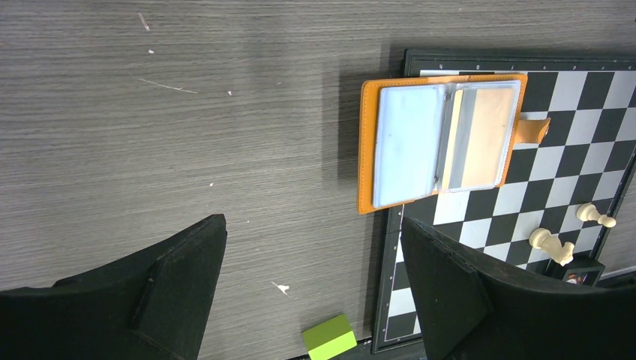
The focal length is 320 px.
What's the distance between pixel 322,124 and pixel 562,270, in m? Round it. ~0.35 meters
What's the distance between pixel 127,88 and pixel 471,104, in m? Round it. ~0.26 meters
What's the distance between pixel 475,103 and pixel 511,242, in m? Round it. ~0.18 meters
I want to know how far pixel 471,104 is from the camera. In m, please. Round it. ~0.26 meters
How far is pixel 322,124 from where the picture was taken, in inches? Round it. ~10 inches
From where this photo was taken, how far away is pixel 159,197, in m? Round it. ~0.25 meters
